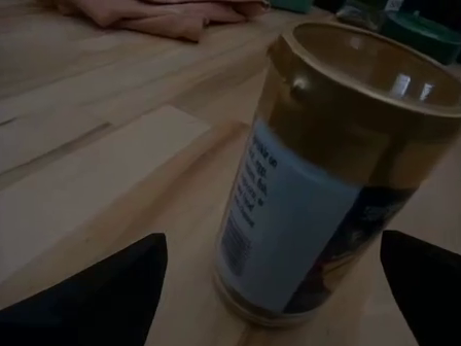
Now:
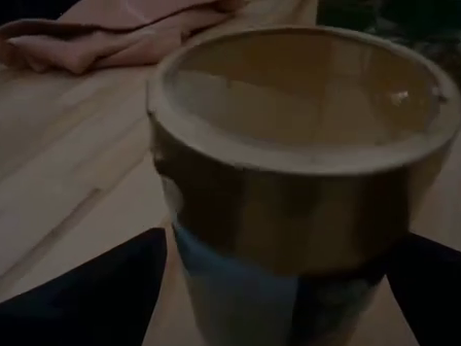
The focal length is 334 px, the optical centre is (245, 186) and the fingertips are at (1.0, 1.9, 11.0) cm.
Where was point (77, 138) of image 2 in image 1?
[94, 79]
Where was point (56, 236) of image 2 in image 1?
[65, 150]
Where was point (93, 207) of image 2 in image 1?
[102, 136]
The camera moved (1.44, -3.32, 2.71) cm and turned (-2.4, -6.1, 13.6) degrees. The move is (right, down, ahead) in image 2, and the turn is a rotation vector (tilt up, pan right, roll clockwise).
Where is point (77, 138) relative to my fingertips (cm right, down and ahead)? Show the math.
Match in image 1: (94, 79)
Lens distortion: small
With the camera's turn undone = (94, 79) rotated by (2.4, 6.1, -13.6) degrees = (112, 102)
Disparity in y = 102 - 138 = -36 px
Pixels from centre = 102 - 186 = -84 px
Depth = (focal length × move down - pixels from centre × move ahead) / disparity = (334 × (-3.32) - (-84) × 2.71) / (-36) = (-1108.88 - (-227.64)) / (-36) = -881.24 / (-36) = 24.5 cm
Right of the camera = (x - centre x) × depth / focal length = (77 - 245) × 24.5 / 334 = -12.3 cm
Down from the camera = (y - centre y) × depth / focal length = (138 - 186) × 24.5 / 334 = -3.5 cm
Offset = (right, down, depth) - fingertips = (-12.3, -3.5, 24.5) - (1.0, 1.9, 11.0) = (-13.3, -5.4, 13.5) cm
Between the fingers? no
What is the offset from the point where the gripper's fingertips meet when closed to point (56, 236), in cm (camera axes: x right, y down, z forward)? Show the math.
Match in image 1: (65, 150)
Lens distortion: small
With the camera's turn undone = (65, 150) rotated by (2.4, 6.1, -13.6) degrees = (103, 175)
Disparity in y = 175 - 236 = -61 px
Pixels from centre = 175 - 186 = -11 px
Depth = (focal length × move down - pixels from centre × move ahead) / disparity = (334 × (-3.32) - (-11) × 2.71) / (-61) = (-1108.88 - (-29.81)) / (-61) = -1079.07 / (-61) = 17.7 cm
Right of the camera = (x - centre x) × depth / focal length = (56 - 245) × 17.7 / 334 = -10.0 cm
Down from the camera = (y - centre y) × depth / focal length = (236 - 186) × 17.7 / 334 = 2.6 cm
Offset = (right, down, depth) - fingertips = (-10.0, 2.6, 17.7) - (1.0, 1.9, 11.0) = (-11.0, 0.7, 6.7) cm
Between the fingers? no
